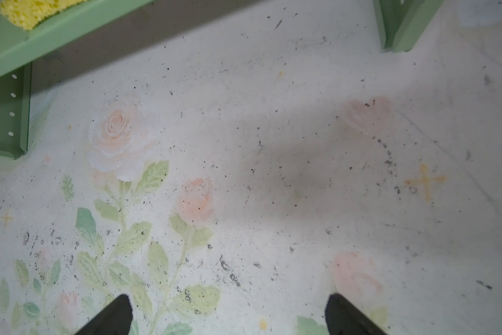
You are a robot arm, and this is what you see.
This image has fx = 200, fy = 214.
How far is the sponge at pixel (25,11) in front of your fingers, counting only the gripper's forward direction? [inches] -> 3
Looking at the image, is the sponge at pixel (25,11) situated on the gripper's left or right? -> left
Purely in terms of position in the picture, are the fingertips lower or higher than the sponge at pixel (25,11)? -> lower
